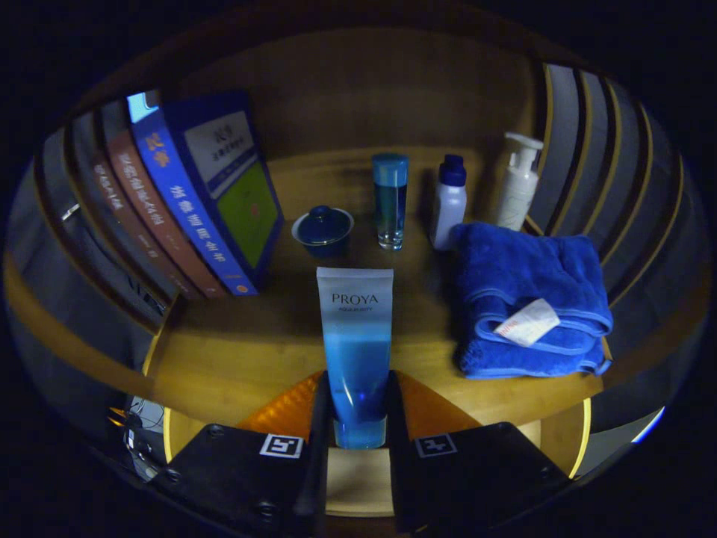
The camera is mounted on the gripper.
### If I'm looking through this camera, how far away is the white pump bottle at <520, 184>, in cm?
~22.3cm

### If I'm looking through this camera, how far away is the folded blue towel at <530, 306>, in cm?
~15.0cm

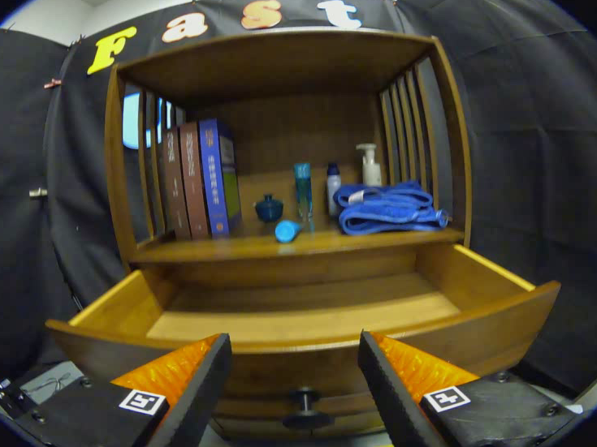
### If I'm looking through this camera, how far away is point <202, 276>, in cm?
~47.2cm

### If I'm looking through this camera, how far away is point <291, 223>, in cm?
~42.7cm

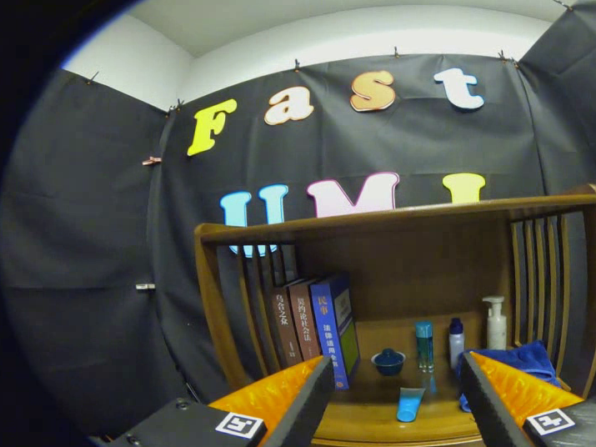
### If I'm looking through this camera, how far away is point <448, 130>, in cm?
~94.6cm

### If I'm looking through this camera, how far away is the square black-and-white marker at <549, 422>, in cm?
~3.0cm

